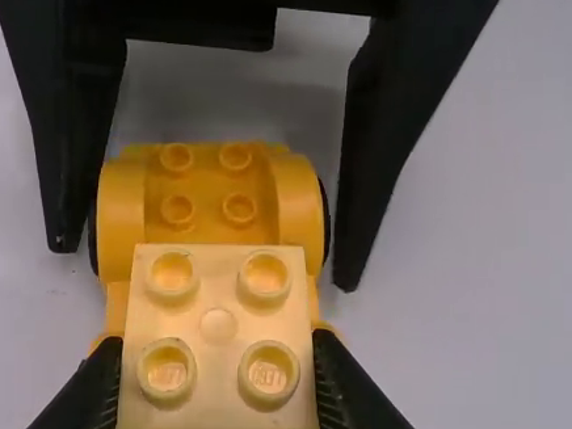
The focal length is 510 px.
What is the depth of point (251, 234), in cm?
12.2
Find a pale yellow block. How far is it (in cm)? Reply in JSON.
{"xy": [217, 396], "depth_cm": 8.0}
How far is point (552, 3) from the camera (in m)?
0.23
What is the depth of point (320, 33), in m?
0.21
